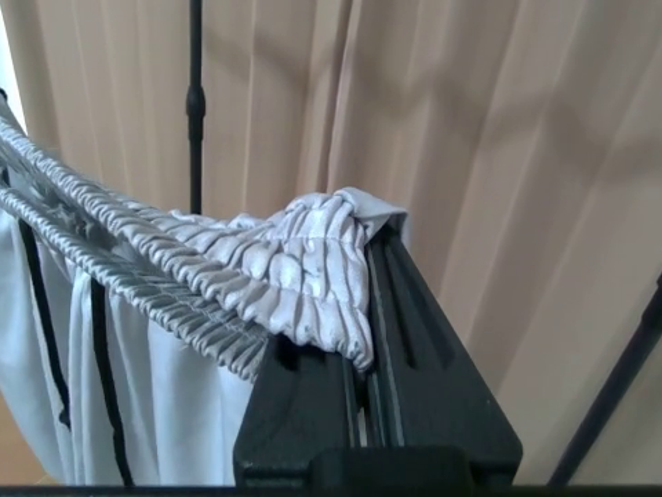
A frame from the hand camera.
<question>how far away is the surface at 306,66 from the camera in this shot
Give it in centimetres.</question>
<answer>The depth is 85.1 cm.</answer>
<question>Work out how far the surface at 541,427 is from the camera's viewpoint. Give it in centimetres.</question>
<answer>About 94.2 cm.</answer>
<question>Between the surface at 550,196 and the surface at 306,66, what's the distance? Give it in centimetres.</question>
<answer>I'd say 49.2 cm.</answer>
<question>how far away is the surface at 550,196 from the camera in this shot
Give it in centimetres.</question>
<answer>Roughly 73.7 cm from the viewpoint.</answer>
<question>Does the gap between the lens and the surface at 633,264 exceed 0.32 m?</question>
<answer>Yes.</answer>
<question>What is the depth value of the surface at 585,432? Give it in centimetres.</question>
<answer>56.5 cm from the camera.</answer>
